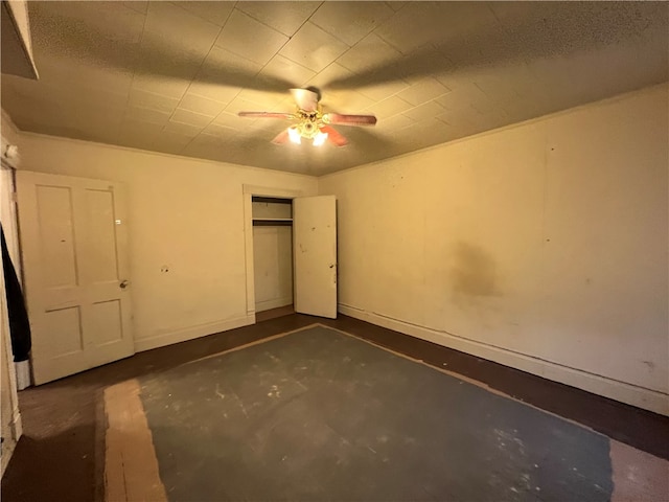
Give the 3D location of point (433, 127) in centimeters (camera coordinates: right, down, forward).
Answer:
(97, -121, 271)

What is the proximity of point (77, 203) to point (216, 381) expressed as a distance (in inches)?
88.2

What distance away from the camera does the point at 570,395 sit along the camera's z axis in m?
2.32

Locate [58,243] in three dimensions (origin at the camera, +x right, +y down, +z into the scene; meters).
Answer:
(-2.66, -0.08, 2.67)

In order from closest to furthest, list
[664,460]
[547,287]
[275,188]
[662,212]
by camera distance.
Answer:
[664,460] < [662,212] < [547,287] < [275,188]

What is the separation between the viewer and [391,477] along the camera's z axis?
1560 millimetres

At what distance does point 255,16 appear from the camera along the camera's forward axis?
1.31m

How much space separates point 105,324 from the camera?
9.65ft

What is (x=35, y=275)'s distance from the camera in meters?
2.55

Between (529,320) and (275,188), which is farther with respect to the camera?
(275,188)

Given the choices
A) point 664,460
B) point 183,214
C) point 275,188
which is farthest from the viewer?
point 275,188

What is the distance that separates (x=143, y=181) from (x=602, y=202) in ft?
15.0

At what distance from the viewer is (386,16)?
4.36 ft

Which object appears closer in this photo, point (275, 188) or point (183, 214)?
point (183, 214)

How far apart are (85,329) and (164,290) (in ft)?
2.73

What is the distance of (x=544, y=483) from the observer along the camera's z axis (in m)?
1.50

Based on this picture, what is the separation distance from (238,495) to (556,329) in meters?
2.79

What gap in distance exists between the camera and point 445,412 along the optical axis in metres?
2.12

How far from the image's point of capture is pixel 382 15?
4.34ft

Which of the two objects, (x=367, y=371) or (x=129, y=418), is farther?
(x=367, y=371)

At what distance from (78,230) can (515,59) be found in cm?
392

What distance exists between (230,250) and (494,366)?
3.54 m

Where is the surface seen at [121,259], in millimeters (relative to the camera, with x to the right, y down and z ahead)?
(-2332, 97, 3041)
